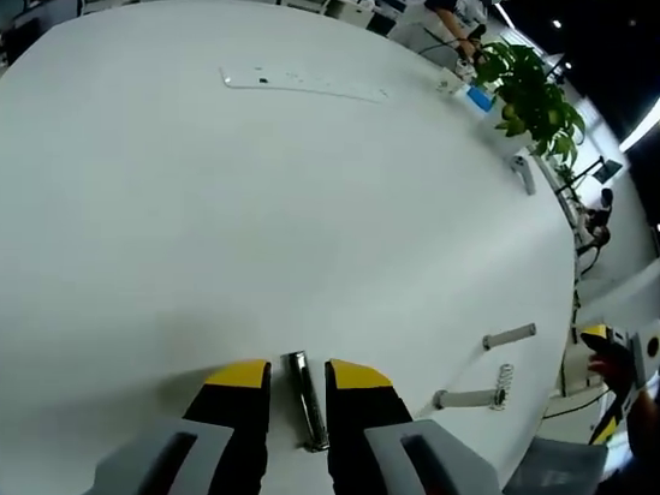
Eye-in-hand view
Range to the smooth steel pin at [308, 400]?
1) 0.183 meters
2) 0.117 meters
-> 2) 0.117 meters
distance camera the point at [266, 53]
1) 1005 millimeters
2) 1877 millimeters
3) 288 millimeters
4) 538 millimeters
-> 3) 288 millimeters
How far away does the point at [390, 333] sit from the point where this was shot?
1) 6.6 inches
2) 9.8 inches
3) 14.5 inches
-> 1) 6.6 inches
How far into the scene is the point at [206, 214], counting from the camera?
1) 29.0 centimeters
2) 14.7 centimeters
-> 2) 14.7 centimeters
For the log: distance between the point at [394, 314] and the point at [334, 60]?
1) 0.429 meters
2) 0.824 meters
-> 1) 0.429 meters
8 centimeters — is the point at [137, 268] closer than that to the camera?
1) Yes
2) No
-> 2) No
